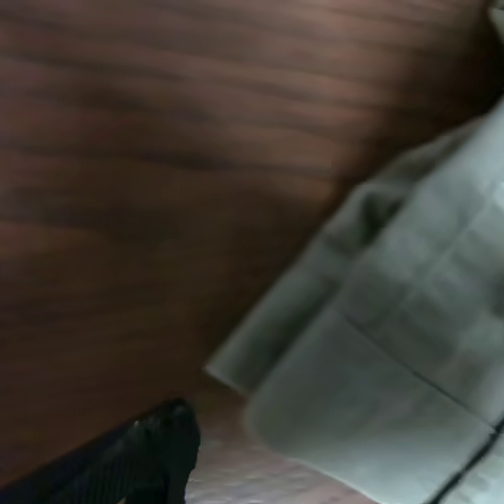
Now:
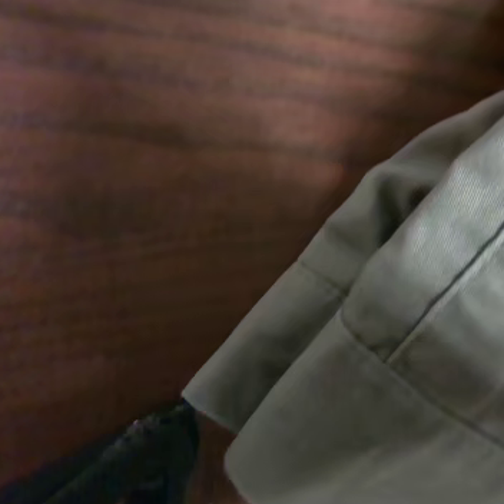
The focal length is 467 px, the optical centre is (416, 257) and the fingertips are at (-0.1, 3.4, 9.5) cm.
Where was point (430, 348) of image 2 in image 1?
[404, 328]
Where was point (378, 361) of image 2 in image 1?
[365, 339]
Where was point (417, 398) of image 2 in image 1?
[395, 367]
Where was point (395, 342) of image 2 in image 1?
[377, 324]
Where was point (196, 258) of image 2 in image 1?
[214, 260]
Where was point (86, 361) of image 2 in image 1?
[124, 343]
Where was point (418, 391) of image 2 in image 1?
[396, 362]
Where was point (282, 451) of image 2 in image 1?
[291, 410]
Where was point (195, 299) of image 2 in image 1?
[212, 294]
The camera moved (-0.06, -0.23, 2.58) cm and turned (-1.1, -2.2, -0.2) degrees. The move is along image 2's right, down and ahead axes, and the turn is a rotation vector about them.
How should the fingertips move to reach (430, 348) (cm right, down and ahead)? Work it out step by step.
In image 1: (404, 328)
Lens distortion: small
With the camera's turn undone = (404, 328) rotated by (1.1, 2.2, 0.2) degrees = (422, 319)
Shift in y = 319 - 348 = -29 px
Pixels from centre = 319 - 257 = 62 px
Depth = (focal length * move down - pixels from centre * move ahead) / shift = (467 * (-0.23) - 62 * 2.58) / (-29) = (-107.41 - 159.96) / (-29) = -267.37 / (-29) = 9.2 cm
Right of the camera = (x - centre x) * depth / focal length = (430 - 416) * 9.2 / 467 = 0.3 cm
Down from the camera = (y - centre y) * depth / focal length = (348 - 257) * 9.2 / 467 = 1.8 cm
From the fingertips = (right, down, depth) - fingertips = (0.3, 1.8, 9.2) - (-0.1, 3.4, 9.5) = (0.4, -1.6, -0.3) cm
Would the fingertips close on that exact spot? maybe
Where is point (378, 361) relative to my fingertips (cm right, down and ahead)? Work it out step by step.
In image 1: (365, 339)
Lens distortion: small
With the camera's turn undone = (365, 339) rotated by (1.1, 2.2, 0.2) degrees = (383, 329)
Shift in y = 329 - 361 = -32 px
Pixels from centre = 329 - 257 = 72 px
Depth = (focal length * move down - pixels from centre * move ahead) / shift = (467 * (-0.23) - 72 * 2.58) / (-32) = (-107.41 - 185.76) / (-32) = -293.17 / (-32) = 9.2 cm
Right of the camera = (x - centre x) * depth / focal length = (378 - 416) * 9.2 / 467 = -0.7 cm
Down from the camera = (y - centre y) * depth / focal length = (361 - 257) * 9.2 / 467 = 2.0 cm
From the fingertips = (right, down, depth) - fingertips = (-0.7, 2.0, 9.2) - (-0.1, 3.4, 9.5) = (-0.6, -1.4, -0.3) cm
Would the fingertips close on that exact spot? maybe
